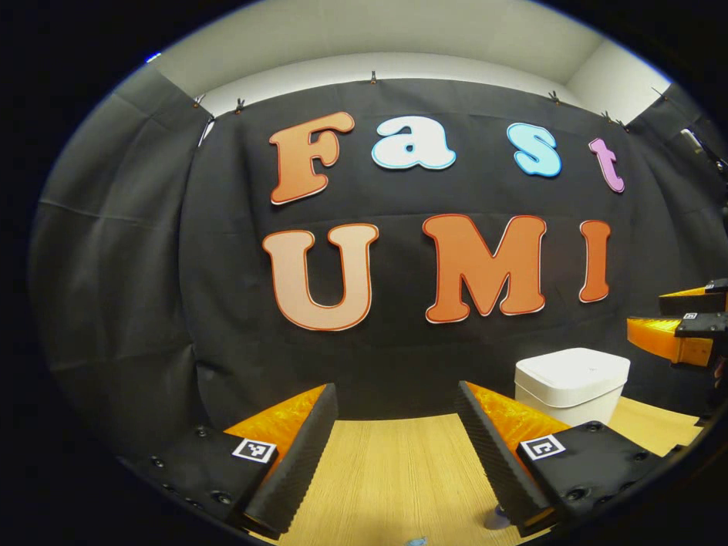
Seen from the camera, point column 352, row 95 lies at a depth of 42.7 centimeters.
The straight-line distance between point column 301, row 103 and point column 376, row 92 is 18.0 centimeters.
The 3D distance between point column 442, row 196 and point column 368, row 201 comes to 14.1 centimeters.
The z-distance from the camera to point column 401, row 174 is 43.6 centimeters.
